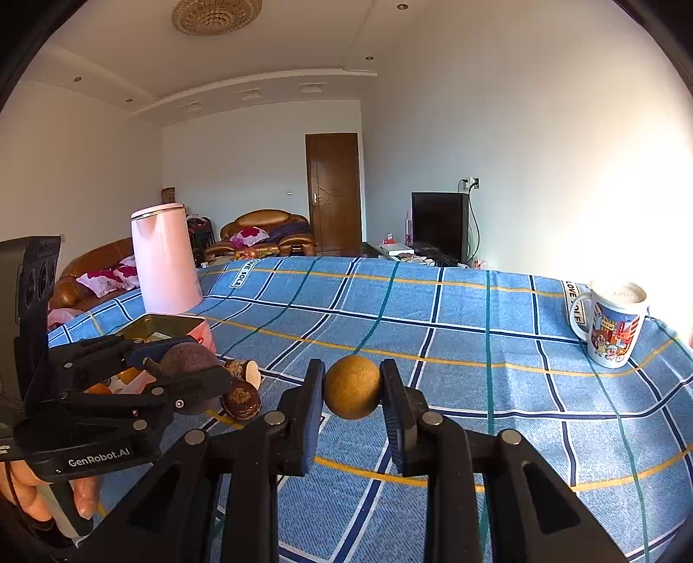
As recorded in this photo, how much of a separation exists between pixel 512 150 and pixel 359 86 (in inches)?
128.62

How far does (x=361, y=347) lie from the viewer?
12.67 inches

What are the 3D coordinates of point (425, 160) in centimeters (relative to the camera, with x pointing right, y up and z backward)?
(67.0, 121.6, -206.7)

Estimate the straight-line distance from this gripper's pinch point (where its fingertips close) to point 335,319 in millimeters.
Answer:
260

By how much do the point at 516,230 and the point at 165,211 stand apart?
1500 mm

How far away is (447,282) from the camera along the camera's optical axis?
0.393m

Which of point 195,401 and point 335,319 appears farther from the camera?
point 335,319

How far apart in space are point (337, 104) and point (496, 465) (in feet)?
16.135

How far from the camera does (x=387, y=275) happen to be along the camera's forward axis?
1.420 feet

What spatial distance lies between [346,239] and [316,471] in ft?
14.986

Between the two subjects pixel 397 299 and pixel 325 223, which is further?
pixel 325 223

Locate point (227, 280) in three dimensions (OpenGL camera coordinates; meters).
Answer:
(-0.264, 0.038, -0.533)

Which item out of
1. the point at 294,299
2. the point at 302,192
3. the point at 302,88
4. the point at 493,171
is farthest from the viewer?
the point at 302,192

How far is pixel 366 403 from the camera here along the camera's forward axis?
10.1 centimetres

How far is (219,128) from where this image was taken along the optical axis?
132.67 inches

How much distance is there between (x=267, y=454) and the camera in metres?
0.062

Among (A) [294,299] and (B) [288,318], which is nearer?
(B) [288,318]

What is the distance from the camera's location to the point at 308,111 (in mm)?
3614

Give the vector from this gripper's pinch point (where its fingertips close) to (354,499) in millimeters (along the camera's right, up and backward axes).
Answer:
(2, -97, -11)

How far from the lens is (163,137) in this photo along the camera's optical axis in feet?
10.249

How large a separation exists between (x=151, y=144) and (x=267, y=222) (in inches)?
102.63

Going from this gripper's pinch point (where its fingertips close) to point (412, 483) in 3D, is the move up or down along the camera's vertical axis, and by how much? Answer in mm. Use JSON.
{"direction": "down", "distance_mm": 90}

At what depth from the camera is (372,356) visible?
0.991ft

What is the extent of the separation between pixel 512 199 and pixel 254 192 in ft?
12.584

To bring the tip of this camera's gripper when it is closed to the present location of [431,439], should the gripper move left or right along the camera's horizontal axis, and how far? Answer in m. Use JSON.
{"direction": "right", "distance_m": 0.024}

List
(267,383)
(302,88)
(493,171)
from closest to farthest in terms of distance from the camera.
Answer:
(267,383) < (493,171) < (302,88)

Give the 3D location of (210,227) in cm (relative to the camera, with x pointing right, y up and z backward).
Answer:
(-224.8, 114.9, -377.8)
